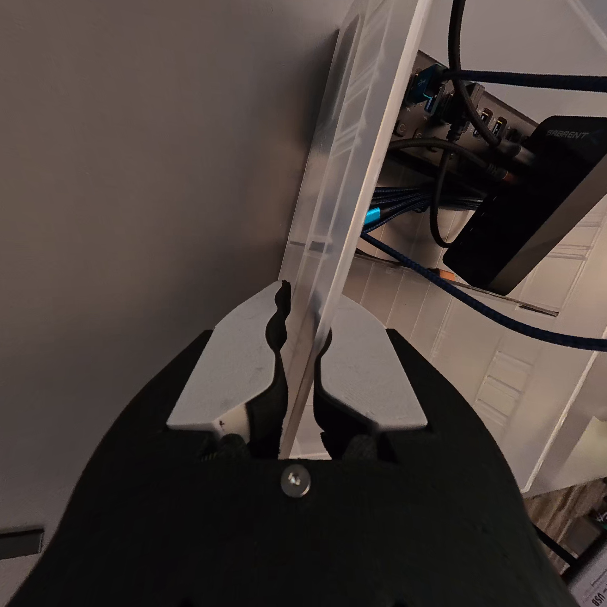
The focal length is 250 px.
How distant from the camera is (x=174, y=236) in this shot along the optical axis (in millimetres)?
154

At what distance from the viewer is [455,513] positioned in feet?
0.149

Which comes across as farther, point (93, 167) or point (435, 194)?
point (435, 194)

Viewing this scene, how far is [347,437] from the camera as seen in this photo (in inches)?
2.76

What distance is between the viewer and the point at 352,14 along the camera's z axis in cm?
13.7

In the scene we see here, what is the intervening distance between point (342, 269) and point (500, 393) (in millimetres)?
223

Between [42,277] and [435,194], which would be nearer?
[42,277]

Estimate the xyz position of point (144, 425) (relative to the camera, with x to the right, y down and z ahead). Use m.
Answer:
(-0.040, 0.030, 0.064)

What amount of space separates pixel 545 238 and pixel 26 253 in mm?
283

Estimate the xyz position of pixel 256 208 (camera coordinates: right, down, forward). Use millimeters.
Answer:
(-31, -62, 167)

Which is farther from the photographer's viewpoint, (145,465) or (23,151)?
(23,151)

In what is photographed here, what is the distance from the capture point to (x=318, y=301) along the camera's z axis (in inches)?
4.01

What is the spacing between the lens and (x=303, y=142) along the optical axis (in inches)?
6.52

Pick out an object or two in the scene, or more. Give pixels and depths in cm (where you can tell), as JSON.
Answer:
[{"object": "clear plastic bin", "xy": [358, 184]}, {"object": "black usb hub", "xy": [532, 203], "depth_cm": 14.8}, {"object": "grey hub", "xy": [486, 108], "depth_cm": 16.0}]

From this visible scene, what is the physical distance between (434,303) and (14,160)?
0.289 m

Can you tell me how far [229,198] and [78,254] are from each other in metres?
0.089

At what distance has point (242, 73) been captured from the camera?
14.4cm

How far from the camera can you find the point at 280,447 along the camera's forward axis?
11.8 centimetres
